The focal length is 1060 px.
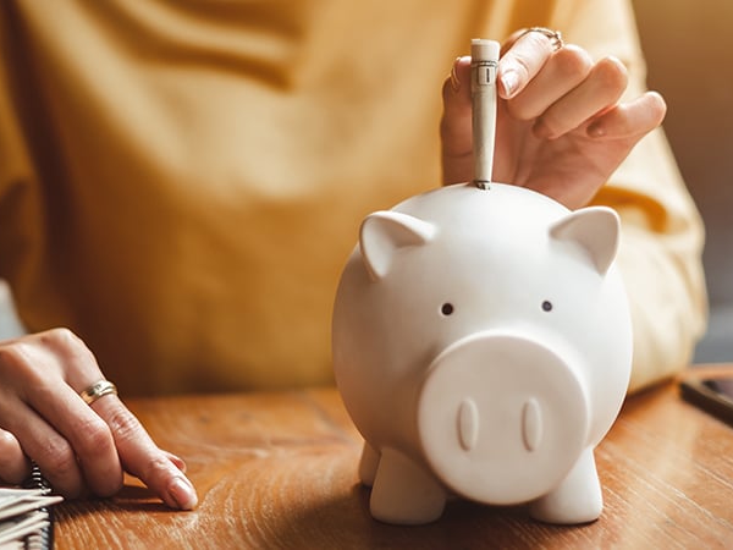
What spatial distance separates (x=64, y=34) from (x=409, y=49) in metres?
0.40

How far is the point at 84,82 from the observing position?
1174 millimetres

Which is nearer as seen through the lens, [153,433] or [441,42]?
[153,433]

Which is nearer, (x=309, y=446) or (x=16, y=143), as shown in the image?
(x=309, y=446)

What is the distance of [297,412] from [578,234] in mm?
447

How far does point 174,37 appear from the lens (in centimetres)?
121

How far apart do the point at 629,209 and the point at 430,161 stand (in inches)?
9.5

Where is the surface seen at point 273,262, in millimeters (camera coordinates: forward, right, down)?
(1226, -109, -15)

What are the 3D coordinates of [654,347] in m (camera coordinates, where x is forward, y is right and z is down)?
(1.01, 0.27, 0.07)

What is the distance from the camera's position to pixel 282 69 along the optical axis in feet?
4.01

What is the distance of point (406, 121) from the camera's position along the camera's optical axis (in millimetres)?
1248

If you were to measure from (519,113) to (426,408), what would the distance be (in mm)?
266

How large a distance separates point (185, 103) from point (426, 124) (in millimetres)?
285

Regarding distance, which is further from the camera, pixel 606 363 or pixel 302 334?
pixel 302 334

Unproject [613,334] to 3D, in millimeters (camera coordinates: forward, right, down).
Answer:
(624, 144, 34)

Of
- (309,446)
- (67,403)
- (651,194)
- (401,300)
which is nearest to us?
(401,300)

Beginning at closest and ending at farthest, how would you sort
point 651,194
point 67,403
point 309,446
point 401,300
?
1. point 401,300
2. point 67,403
3. point 309,446
4. point 651,194

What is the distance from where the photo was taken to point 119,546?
0.62 meters

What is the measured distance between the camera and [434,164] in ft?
4.13

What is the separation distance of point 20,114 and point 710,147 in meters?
1.24

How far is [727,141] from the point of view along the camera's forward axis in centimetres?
192

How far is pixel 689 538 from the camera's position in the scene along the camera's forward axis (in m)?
0.65

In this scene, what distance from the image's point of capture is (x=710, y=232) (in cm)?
195
